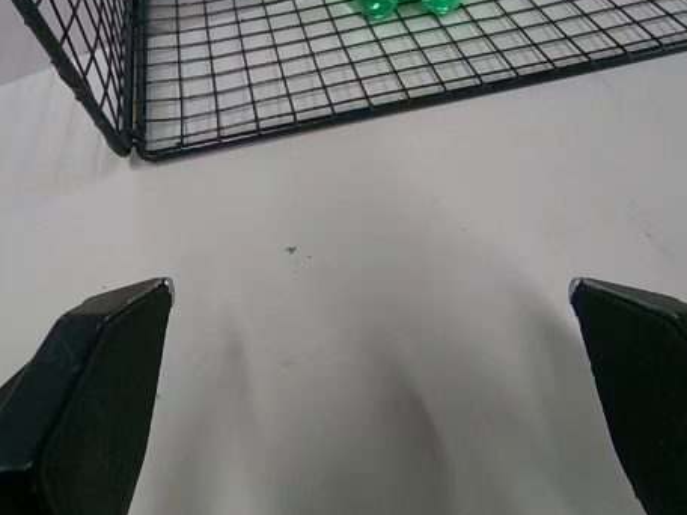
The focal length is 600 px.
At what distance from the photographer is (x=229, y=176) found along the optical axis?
20.2 cm

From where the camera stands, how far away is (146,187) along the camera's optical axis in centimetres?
20.5

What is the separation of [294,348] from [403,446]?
0.038m

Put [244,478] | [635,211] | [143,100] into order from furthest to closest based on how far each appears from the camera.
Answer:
[143,100] > [635,211] > [244,478]

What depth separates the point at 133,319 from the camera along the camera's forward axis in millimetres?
83

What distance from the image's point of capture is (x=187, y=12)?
0.277m

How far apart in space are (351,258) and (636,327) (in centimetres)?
9.4

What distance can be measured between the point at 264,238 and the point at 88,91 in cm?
6.9

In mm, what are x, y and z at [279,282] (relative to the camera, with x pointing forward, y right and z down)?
(169, -18, 7)

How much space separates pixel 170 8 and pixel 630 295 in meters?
0.260

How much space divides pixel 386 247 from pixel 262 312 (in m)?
0.040

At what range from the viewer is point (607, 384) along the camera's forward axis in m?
0.095

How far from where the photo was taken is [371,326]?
155 mm

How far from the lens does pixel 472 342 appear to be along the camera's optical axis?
14.8 cm

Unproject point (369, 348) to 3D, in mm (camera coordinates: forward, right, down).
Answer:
(151, 7, 23)

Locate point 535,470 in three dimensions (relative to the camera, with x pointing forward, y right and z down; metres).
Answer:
(0.126, 0.041, 0.046)

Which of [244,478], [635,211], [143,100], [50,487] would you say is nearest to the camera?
[50,487]

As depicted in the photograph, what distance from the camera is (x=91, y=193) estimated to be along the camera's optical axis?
207mm

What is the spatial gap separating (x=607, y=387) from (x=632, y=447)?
11 mm

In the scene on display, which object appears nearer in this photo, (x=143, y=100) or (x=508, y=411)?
(x=508, y=411)

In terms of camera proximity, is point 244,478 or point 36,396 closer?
point 36,396

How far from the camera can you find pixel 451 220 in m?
0.176
